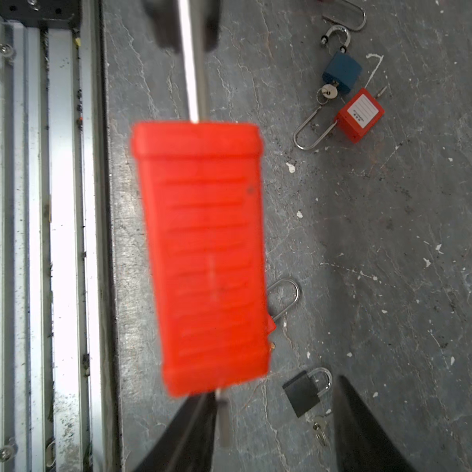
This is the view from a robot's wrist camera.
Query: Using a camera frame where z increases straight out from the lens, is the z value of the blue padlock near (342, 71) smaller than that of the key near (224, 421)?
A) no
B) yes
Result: A) no
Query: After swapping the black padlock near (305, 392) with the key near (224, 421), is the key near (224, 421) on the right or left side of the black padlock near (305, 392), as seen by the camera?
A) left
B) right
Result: B) right
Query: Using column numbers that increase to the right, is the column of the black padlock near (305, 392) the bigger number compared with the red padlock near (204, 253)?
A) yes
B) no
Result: A) yes
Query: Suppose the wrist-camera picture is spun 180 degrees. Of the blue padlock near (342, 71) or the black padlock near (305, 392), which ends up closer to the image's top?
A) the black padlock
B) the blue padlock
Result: A) the black padlock
